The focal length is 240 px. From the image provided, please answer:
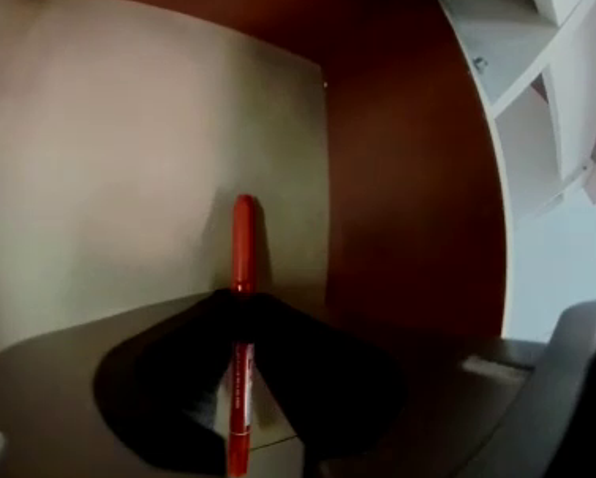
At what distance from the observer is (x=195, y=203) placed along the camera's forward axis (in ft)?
0.382

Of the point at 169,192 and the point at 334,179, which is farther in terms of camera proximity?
the point at 334,179

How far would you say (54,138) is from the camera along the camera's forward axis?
6.9 cm

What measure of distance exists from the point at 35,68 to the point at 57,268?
0.346 ft

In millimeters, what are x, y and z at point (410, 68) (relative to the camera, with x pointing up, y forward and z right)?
(86, 107, 66)

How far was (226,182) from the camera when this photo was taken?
12.5 centimetres

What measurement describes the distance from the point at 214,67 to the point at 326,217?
0.123m

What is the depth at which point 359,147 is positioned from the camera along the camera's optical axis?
0.469ft

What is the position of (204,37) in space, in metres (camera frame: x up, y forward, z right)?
(0.122, 0.104, -0.052)

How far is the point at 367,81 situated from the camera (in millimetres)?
129

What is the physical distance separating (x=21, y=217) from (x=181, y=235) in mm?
81

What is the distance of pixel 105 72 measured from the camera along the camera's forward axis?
0.076m

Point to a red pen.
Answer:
[242,254]

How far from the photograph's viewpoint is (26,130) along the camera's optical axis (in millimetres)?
59

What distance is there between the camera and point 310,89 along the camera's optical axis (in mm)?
154

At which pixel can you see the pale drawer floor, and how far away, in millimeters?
(84,190), 83 millimeters

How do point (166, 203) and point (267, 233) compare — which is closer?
point (166, 203)

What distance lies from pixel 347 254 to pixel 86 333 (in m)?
0.160
